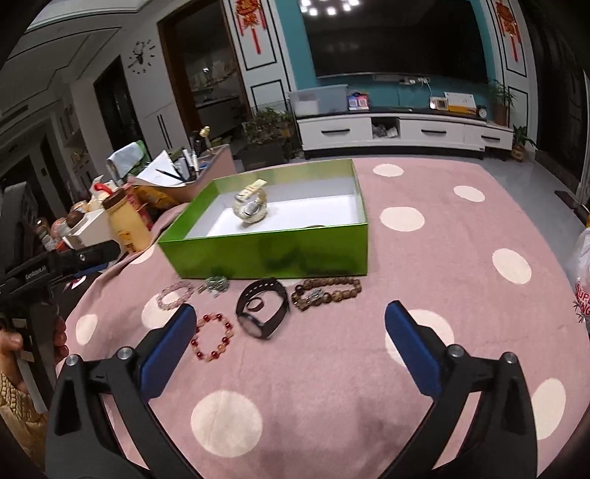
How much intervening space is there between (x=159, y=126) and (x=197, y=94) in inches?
50.77

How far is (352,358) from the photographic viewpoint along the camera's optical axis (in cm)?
18.4

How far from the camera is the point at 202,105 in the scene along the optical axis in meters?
2.60

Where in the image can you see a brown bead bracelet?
[326, 291]

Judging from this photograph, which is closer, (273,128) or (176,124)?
(273,128)

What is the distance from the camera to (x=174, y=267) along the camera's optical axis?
0.31 metres

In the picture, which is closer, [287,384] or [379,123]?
[287,384]

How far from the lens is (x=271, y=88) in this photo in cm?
180.2

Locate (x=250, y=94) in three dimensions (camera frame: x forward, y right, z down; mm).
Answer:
(1883, -409, -1423)

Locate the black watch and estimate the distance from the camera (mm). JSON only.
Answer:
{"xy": [264, 308], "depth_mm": 254}

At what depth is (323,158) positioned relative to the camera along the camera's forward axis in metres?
1.87

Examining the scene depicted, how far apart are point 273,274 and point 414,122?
1814 mm

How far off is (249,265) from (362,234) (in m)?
0.14

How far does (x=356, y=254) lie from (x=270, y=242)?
9.4 centimetres

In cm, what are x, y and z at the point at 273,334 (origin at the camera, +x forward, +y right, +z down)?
(22.3, -1.9, 9.9)

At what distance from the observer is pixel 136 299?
0.995 feet

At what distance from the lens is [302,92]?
5.067 ft

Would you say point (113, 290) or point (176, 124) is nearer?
point (113, 290)

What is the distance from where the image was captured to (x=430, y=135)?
4.774ft
